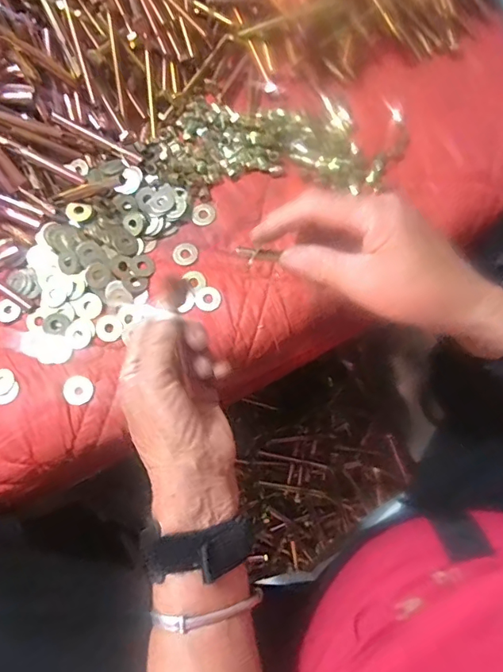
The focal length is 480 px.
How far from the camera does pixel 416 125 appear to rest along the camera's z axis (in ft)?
1.530

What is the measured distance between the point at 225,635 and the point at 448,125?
465 millimetres

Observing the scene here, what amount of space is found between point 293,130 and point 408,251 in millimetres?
242

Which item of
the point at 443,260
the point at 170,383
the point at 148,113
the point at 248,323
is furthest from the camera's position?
the point at 148,113

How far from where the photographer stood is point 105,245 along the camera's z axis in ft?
1.382

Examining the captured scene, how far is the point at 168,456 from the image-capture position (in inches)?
11.48

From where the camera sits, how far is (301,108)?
47.9 centimetres

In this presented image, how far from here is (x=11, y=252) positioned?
0.427m

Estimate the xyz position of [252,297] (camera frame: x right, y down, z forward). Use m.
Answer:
(0.001, -0.033, 0.416)

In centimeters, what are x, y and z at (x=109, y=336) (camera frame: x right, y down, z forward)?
(-12.0, 0.0, 40.9)

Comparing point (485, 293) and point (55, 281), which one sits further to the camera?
point (55, 281)

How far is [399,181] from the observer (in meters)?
0.451

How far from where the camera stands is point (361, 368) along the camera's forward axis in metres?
0.834

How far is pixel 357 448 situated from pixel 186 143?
21.06 inches

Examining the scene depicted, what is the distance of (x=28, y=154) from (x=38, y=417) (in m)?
0.227

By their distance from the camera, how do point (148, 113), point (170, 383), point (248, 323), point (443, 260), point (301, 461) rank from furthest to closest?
point (301, 461) → point (148, 113) → point (248, 323) → point (170, 383) → point (443, 260)

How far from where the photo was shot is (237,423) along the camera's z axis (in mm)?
720

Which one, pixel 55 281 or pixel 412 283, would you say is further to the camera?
pixel 55 281

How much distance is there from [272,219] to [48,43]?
0.308 meters

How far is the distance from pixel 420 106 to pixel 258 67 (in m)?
0.165

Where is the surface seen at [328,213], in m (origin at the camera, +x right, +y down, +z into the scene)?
(0.045, -0.072, 0.282)

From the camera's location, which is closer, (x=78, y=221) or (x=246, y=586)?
(x=246, y=586)

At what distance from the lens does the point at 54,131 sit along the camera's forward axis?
1.446ft
